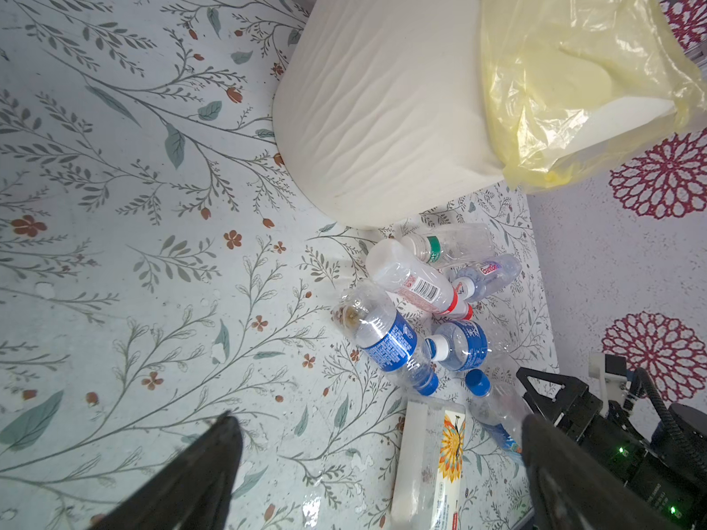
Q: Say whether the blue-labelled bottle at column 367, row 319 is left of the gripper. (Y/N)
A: Y.
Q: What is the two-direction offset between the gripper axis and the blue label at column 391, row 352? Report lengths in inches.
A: right by 0.3, down by 5.3
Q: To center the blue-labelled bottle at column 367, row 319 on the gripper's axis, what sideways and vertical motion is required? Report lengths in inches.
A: left by 0.6, down by 4.1
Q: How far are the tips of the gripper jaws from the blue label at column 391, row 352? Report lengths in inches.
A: 9.0
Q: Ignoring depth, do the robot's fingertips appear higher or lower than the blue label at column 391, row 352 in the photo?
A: Lower.
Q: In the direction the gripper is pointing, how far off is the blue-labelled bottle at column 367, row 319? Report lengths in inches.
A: 7.8
